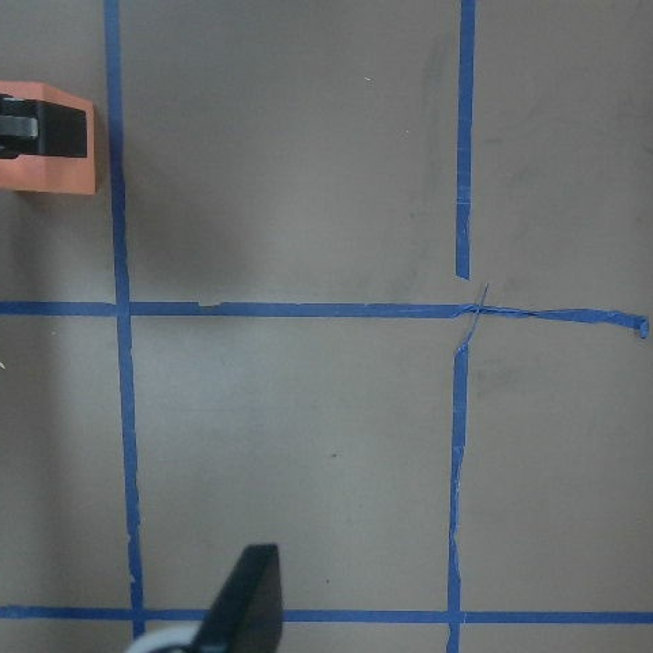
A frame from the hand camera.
**Please estimate the fingertips' distance from the orange block.
A) 199 millimeters
B) 368 millimeters**
B

